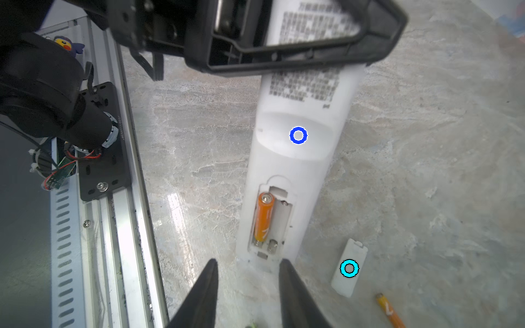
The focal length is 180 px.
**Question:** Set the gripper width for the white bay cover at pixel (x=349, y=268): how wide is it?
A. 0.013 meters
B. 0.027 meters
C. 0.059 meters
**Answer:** B. 0.027 meters

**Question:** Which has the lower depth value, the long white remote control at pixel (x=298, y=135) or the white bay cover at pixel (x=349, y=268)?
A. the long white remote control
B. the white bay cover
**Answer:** A. the long white remote control

